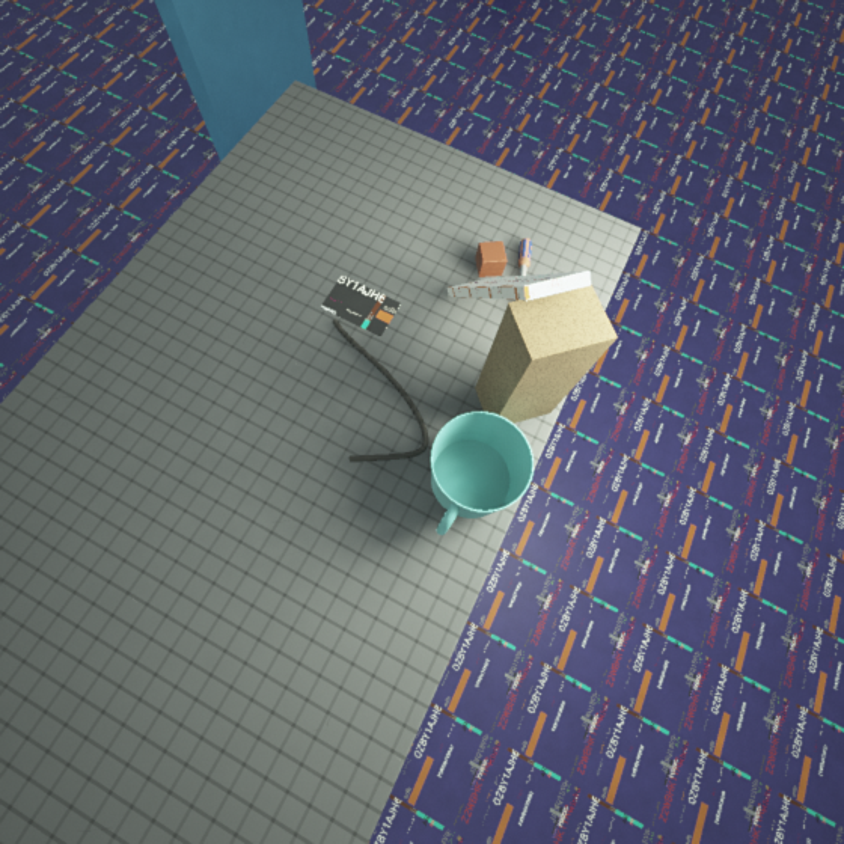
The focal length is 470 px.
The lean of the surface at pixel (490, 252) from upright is 89 degrees.
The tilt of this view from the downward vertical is 20 degrees.
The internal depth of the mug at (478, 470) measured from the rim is 2.9 inches.
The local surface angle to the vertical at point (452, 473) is 90 degrees.
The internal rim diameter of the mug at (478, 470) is 3.8 inches.
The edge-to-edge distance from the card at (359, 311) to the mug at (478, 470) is 6.3 inches.
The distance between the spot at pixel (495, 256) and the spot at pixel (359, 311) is 7.2 inches.
